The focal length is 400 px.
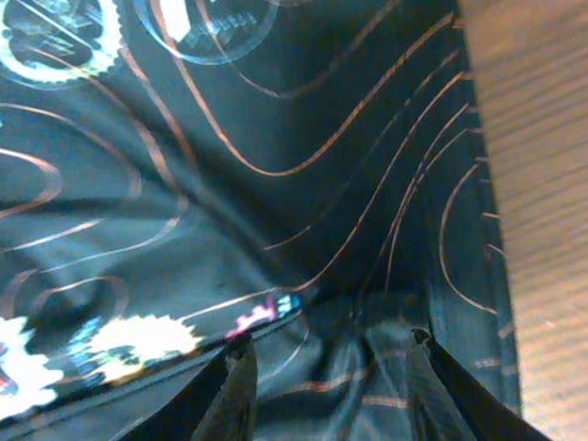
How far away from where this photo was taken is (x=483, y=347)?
12.3 centimetres

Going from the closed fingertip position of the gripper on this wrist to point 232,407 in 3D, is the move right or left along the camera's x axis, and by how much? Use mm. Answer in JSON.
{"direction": "left", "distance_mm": 20}

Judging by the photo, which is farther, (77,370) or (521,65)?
(77,370)

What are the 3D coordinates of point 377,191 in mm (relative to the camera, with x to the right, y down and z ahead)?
(26, -9, 122)

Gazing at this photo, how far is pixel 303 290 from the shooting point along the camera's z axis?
0.13 meters

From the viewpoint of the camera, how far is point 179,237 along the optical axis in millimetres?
133

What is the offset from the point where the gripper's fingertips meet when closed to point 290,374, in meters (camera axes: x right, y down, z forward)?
(-0.009, 0.017, 0.039)

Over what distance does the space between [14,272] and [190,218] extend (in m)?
0.07

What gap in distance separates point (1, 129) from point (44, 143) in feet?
0.05

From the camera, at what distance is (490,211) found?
0.12 metres

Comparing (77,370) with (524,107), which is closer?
(524,107)

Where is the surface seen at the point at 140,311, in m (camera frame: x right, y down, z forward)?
(-0.052, 0.031, 0.139)

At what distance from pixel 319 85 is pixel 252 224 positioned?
48 millimetres

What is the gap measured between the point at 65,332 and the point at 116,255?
34 millimetres

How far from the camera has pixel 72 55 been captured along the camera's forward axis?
129mm

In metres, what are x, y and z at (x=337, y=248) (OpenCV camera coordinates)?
(0.014, 0.009, 0.126)

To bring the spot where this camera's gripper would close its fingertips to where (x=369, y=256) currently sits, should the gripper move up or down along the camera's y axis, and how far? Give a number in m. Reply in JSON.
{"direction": "up", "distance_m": 0.023}

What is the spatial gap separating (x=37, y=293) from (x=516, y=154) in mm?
165

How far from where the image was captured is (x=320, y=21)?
4.70 inches

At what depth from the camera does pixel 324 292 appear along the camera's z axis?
12.9 centimetres

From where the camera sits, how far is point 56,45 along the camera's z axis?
5.09 inches

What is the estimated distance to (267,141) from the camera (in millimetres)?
124

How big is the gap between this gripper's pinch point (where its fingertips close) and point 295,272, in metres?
0.04
